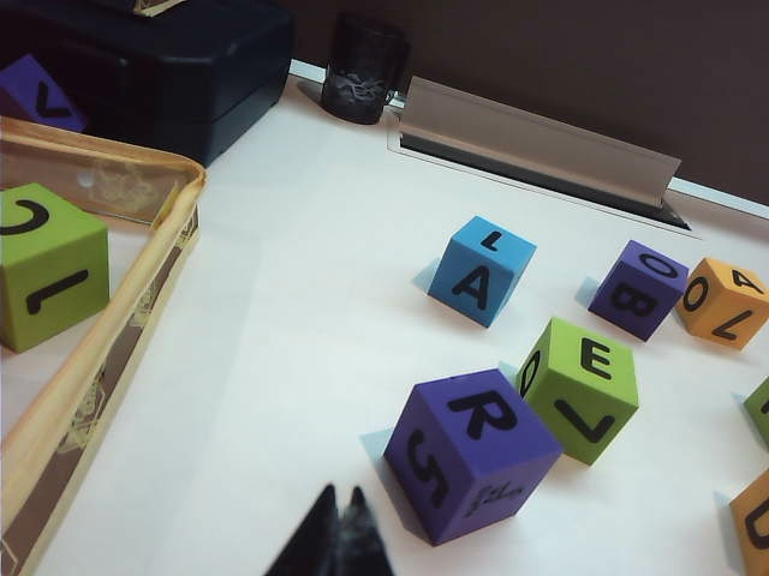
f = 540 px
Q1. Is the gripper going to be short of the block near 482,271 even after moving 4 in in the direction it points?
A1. yes

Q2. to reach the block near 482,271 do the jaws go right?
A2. yes

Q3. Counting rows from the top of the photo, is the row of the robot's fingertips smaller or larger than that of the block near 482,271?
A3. larger

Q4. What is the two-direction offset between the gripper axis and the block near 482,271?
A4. 2.6 in right / 3.5 in down

